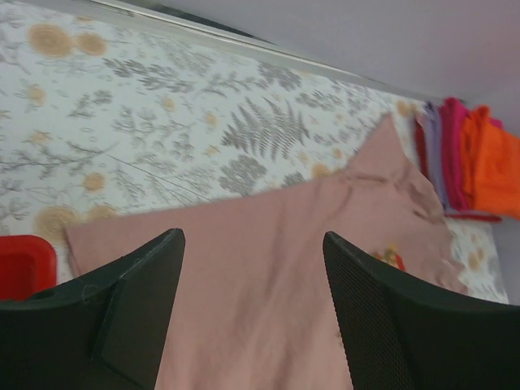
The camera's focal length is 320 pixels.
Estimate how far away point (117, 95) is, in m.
0.366
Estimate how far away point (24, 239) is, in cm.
23.2
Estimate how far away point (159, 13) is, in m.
0.420
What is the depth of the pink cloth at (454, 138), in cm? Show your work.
True span ≈ 20.3 cm
Edges: (454, 98), (455, 209)
Span in the image = √((455 − 454)² + (209 − 98)²) = 111 px
Distance = focal length × true span ÷ span in the image = 320 × 20.3 ÷ 111 = 58.5 cm
